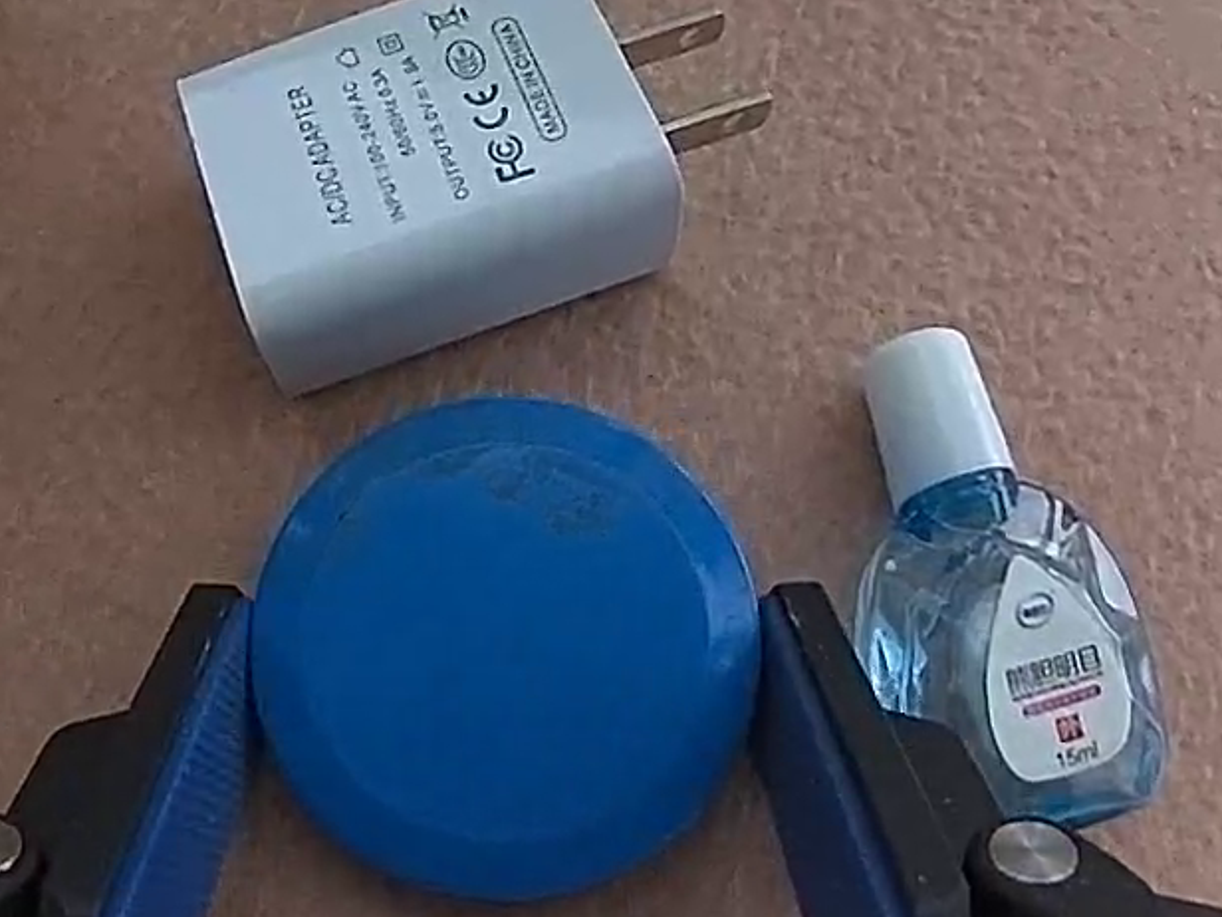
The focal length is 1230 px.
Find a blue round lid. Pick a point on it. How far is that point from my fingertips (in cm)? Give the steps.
Where the fingertips would meet: at (511, 634), depth ≈ 12.9 cm
Blue round lid: at (498, 618), depth ≈ 11.1 cm
Ahead = object depth - fingertip depth = 11.1 - 12.9 = -1.8 cm
Right of the fingertips ≈ -0.1 cm
Down from the fingertips ≈ -0.7 cm
Total distance = √(ahead² + right² + down²) = √((-1.8)² + (-0.1)² + (-0.7)²) = 1.9 cm
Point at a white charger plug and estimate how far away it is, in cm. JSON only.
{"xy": [455, 161], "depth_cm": 12.2}
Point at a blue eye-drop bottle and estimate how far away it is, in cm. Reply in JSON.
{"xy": [994, 618], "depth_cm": 10.7}
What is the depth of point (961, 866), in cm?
7.4
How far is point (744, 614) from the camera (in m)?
0.11
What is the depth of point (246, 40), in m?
0.16
